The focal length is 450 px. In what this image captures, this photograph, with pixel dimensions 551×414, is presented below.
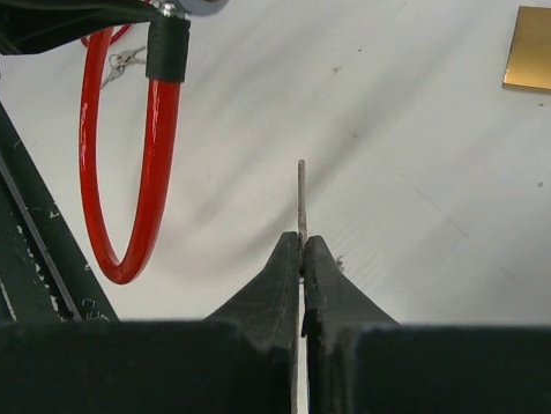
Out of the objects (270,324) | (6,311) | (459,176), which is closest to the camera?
(270,324)

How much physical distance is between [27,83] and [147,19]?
1.039 feet

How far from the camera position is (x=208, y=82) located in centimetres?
40.3

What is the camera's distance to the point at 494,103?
296mm

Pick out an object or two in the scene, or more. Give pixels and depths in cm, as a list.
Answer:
- small silver key (302, 196): 33.3 cm
- large brass long-shackle padlock (546, 49): 27.6 cm

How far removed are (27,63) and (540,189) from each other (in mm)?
530

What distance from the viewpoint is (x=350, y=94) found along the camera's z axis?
34.3 centimetres

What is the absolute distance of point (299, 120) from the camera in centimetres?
35.5

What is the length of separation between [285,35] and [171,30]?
230 millimetres

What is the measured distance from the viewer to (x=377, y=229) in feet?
1.01

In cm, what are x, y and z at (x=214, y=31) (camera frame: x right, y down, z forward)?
(-5.6, -16.2, 41.6)

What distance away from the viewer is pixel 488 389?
0.03 meters

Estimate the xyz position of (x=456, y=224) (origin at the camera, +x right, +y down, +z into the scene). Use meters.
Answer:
(0.118, 0.012, 0.287)

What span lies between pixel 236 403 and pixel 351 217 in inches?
11.20

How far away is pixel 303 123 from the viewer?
0.35 metres

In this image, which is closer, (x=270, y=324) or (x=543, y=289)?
(x=270, y=324)

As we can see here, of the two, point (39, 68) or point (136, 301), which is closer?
point (136, 301)

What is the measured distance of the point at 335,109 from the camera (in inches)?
13.58
